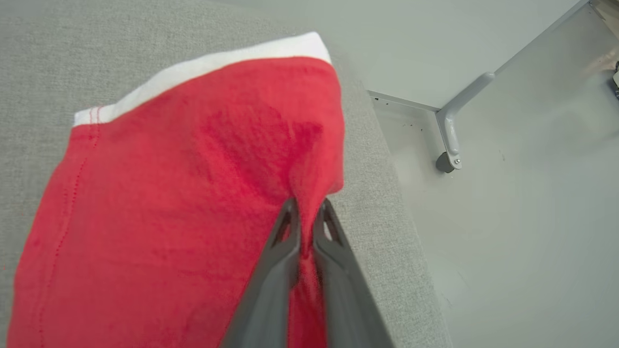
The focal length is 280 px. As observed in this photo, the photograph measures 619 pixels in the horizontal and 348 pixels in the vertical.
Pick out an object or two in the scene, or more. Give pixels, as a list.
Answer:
- garment (175, 206)
- wheeled leg (448, 144)

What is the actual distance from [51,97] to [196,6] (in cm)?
17.6

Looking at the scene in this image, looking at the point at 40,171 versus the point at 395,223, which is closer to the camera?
the point at 40,171

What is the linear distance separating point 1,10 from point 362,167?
32.7 centimetres

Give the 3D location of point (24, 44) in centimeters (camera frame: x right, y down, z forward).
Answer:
(-21.0, -9.7, 18.8)

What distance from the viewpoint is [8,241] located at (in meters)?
0.135

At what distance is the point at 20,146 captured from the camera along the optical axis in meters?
0.157

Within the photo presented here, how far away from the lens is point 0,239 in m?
0.134

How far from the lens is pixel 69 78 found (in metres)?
0.190

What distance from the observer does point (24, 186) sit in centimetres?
14.9

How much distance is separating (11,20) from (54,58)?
0.052 metres

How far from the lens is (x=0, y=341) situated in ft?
0.387

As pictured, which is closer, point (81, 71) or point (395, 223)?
point (81, 71)

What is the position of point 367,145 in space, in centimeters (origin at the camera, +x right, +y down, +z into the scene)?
(5.9, -2.9, 29.2)

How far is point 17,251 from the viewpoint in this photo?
0.444 feet

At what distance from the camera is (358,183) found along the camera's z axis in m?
0.264

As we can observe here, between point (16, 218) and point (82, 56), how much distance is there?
13.2cm
